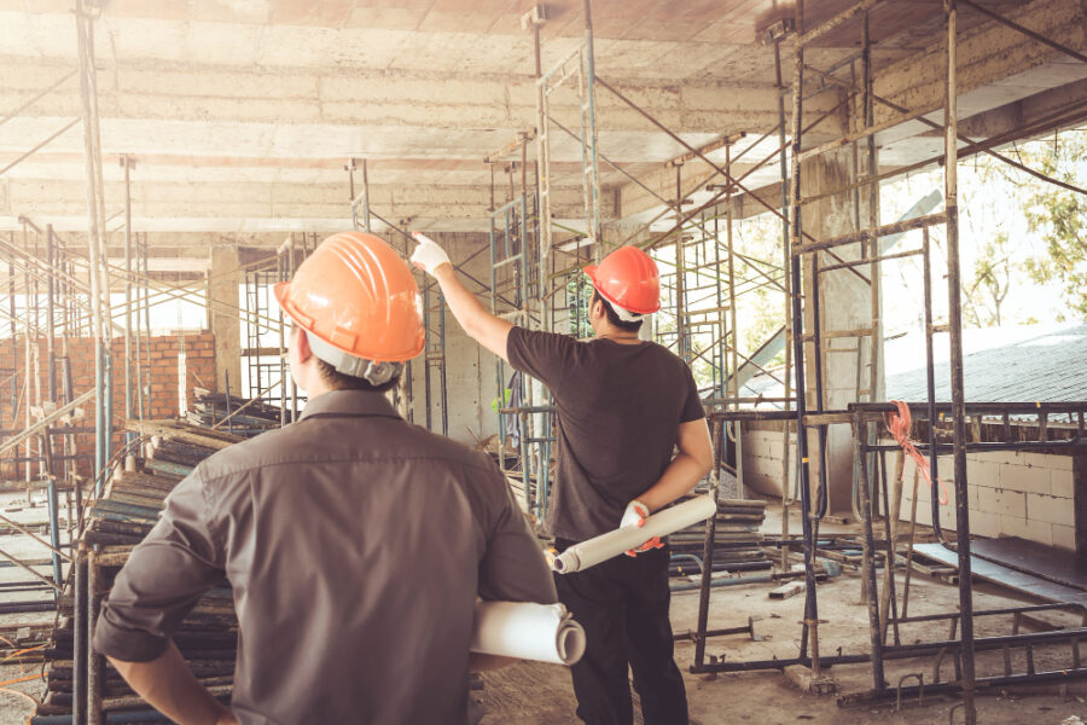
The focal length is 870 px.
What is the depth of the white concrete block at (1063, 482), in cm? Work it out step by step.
Edges: (1072, 466), (1072, 499)
True span ≈ 28.9 cm
Apparent span = 499 - 466 = 33 px
Depth = focal length × true span / apparent span = 870 × 28.9 / 33 = 761.9 cm
